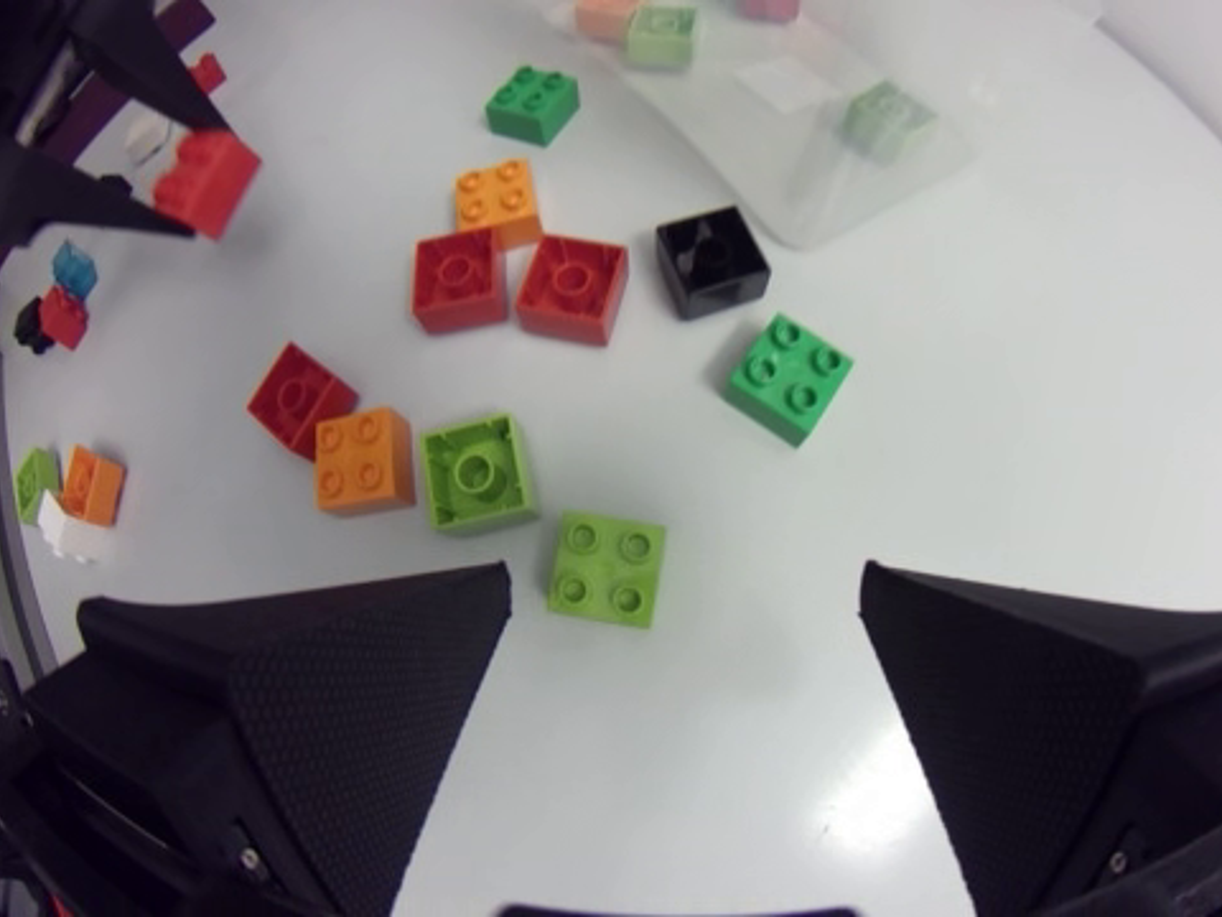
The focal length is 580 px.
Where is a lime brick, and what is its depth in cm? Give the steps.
Position in the image: (607, 566)
Endpoints: (552, 559), (657, 578)
Apparent size = √((657 − 552)² + (578 − 559)²) = 107 px
Physical size ≈ 3.2 cm
Depth = focal length × physical size ÷ apparent size = 580 × 3.2 ÷ 107 = 17.3 cm
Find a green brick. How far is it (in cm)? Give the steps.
Position in the image: (790, 373)
Endpoints: (746, 351), (829, 407)
Apparent size = √((829 − 746)² + (407 − 351)²) = 100 px
Physical size ≈ 3.2 cm
Depth = focal length × physical size ÷ apparent size = 580 × 3.2 ÷ 100 = 18.6 cm
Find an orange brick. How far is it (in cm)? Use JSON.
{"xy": [365, 459], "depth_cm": 17.2}
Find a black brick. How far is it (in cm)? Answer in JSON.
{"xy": [711, 255], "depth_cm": 20.1}
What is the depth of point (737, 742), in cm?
16.9
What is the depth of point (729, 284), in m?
0.192
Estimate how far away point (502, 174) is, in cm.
20.3
